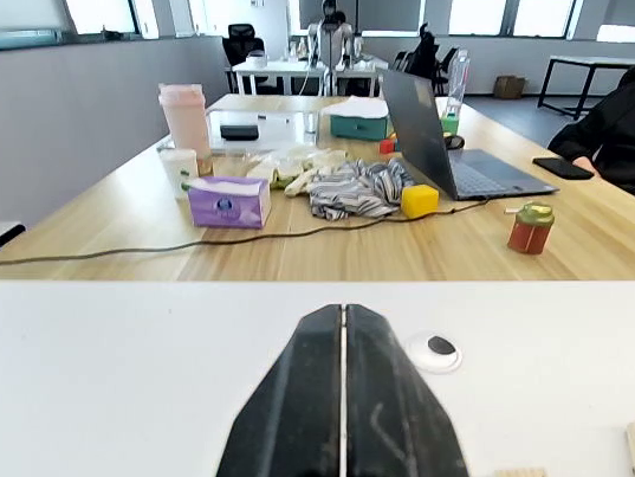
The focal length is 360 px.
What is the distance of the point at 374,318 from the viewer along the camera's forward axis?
8.2 centimetres

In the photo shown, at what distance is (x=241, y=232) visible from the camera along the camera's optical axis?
60.5 cm

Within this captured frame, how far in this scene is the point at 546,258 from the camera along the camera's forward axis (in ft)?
1.725

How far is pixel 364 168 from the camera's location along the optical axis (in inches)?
29.45

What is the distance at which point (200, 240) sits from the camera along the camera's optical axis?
0.579 m

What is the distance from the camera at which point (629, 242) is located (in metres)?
0.566

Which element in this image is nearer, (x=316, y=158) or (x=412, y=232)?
(x=412, y=232)

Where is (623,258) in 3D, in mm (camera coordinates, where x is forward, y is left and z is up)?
(523, -465, -30)

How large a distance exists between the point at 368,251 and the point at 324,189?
191mm

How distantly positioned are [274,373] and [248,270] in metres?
0.450

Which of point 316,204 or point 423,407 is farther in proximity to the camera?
point 316,204

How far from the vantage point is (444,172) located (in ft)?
2.402

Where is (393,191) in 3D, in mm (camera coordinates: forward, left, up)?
(671, -141, 86)

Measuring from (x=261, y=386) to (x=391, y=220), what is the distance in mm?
590

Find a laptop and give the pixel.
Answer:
(426, 135)

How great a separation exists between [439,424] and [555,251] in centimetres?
59.8

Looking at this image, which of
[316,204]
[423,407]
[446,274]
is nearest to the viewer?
[423,407]

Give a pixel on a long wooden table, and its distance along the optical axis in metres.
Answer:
(478,234), 0.590 metres

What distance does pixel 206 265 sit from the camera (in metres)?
0.517
